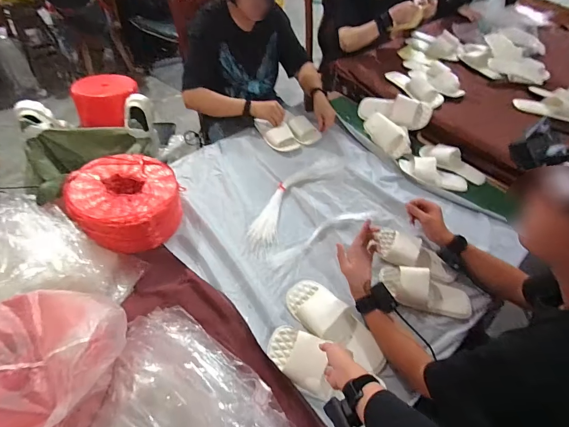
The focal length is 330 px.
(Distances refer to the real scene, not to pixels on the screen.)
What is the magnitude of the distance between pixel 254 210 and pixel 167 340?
432 mm

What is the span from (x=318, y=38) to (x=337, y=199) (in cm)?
103.4

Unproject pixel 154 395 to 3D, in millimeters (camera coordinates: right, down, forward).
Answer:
(-252, 353, 635)

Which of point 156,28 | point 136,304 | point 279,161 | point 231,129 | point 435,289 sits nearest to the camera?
point 136,304

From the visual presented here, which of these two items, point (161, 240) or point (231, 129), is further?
point (231, 129)

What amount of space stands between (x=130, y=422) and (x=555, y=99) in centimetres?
155.9

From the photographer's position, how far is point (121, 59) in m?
2.161

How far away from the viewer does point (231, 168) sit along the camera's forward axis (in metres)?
1.045

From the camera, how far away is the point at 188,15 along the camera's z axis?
1157 millimetres

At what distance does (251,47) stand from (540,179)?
1.080 m

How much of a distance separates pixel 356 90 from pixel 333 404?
1155mm

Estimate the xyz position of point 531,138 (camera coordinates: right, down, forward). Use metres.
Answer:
(0.343, -0.105, 0.456)

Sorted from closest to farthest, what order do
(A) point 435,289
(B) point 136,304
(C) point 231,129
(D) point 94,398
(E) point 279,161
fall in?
(D) point 94,398, (B) point 136,304, (A) point 435,289, (E) point 279,161, (C) point 231,129

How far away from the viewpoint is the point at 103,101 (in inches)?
49.91

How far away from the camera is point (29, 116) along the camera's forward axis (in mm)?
1115

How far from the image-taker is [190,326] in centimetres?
70.4

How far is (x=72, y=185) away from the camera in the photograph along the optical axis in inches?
33.26

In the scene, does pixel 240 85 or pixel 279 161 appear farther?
pixel 240 85

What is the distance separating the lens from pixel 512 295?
0.813 m

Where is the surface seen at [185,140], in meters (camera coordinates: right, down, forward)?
(-0.432, -0.317, 1.422)

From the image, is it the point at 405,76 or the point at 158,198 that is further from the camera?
the point at 405,76

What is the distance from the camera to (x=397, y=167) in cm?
108.3

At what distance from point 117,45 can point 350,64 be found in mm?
1614
